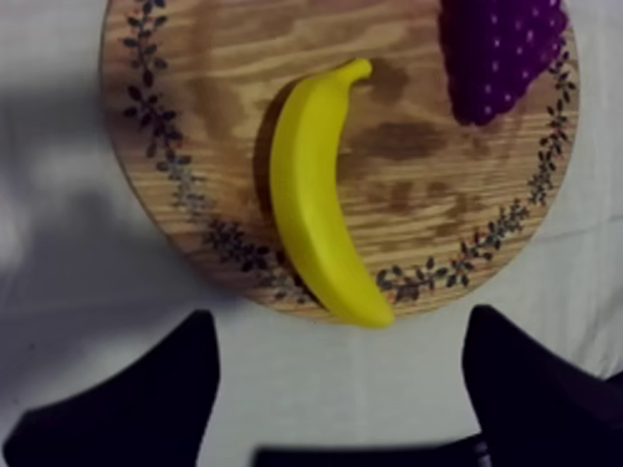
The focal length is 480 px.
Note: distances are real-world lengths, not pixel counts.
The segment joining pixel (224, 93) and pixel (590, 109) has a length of 0.30 metres.
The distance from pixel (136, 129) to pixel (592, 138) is 0.36 metres.
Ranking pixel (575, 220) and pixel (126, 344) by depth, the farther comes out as pixel (575, 220).
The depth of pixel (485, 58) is 0.28 metres.
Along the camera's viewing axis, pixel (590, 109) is 0.35 metres out.
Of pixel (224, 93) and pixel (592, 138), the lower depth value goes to pixel (224, 93).
